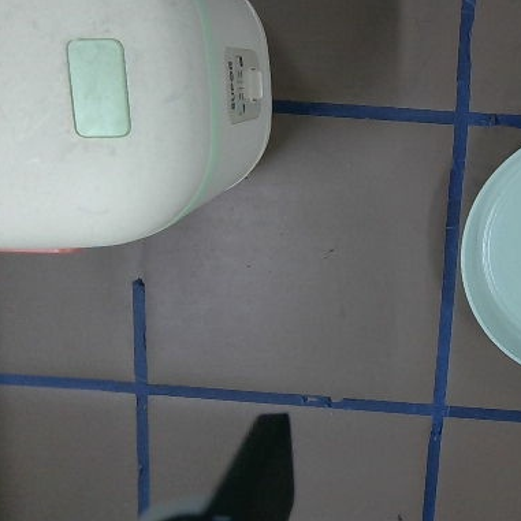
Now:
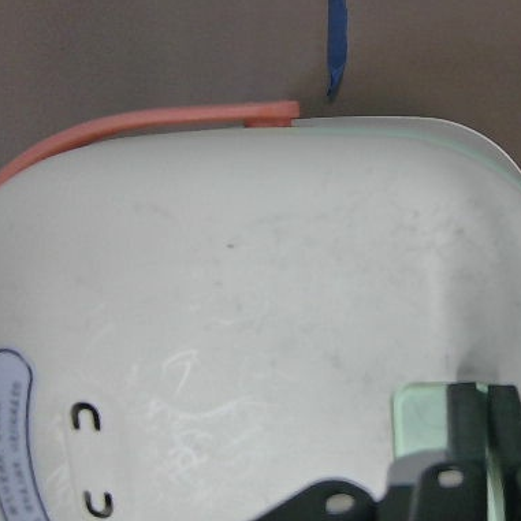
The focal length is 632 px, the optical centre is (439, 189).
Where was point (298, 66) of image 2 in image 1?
out of view
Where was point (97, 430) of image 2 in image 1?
out of view
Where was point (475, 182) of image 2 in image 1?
out of view
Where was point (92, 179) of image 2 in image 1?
out of view
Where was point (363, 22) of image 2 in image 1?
out of view
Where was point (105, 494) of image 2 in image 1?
out of view
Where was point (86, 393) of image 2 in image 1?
out of view
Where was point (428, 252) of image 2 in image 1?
out of view
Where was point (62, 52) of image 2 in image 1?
out of view
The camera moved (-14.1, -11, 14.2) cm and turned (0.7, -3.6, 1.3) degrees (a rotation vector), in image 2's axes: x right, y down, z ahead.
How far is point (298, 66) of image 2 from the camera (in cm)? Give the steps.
In image 1: out of view, so can't triangulate
Estimated depth ≈ 32.9 cm
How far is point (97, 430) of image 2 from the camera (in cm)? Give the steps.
In image 1: out of view, so can't triangulate
Estimated depth ≈ 16.4 cm
